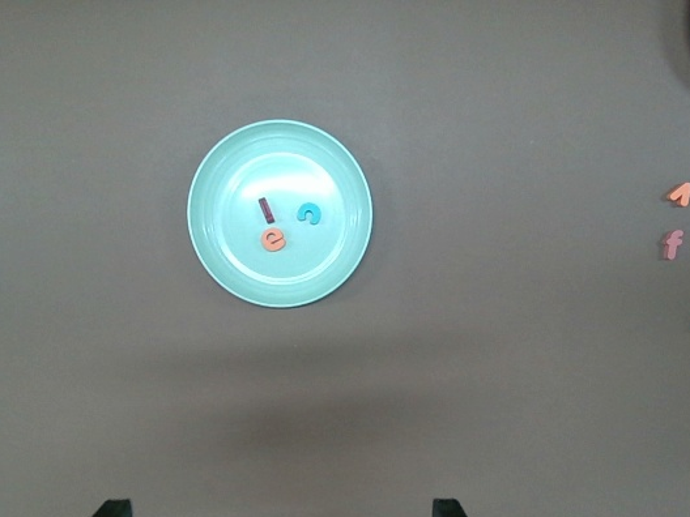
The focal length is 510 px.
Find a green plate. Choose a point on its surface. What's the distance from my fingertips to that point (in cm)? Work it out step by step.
Where the fingertips would meet: pixel (284, 510), depth ≈ 16.4 cm
Green plate: pixel (247, 169), depth ≈ 55.2 cm
Ahead = object depth - fingertip depth = 55.2 - 16.4 = 38.8 cm
Right of the fingertips ≈ -6.5 cm
Down from the fingertips ≈ -22.6 cm
Total distance = √(ahead² + right² + down²) = √(38.8² + (-6.5)² + (-22.6)²) = 45.4 cm
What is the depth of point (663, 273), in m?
0.58
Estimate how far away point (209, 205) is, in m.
0.55
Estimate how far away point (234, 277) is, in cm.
56.1
